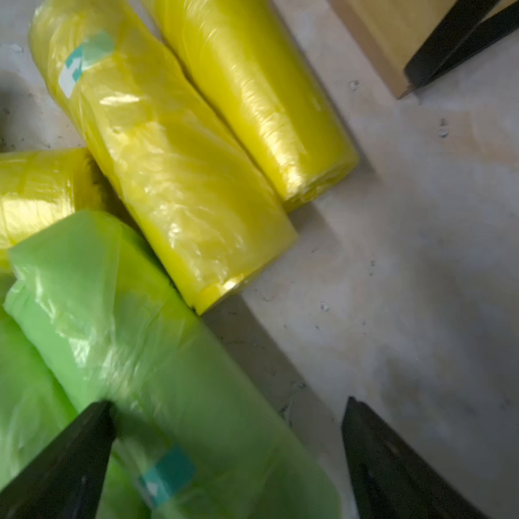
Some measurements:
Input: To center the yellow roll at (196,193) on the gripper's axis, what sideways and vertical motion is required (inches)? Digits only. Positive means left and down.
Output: [0.4, -2.4]
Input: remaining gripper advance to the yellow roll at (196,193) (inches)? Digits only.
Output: 1.4
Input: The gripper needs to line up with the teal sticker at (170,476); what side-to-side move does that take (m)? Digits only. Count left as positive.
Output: 0.015
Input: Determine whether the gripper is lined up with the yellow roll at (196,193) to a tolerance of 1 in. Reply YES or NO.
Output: NO
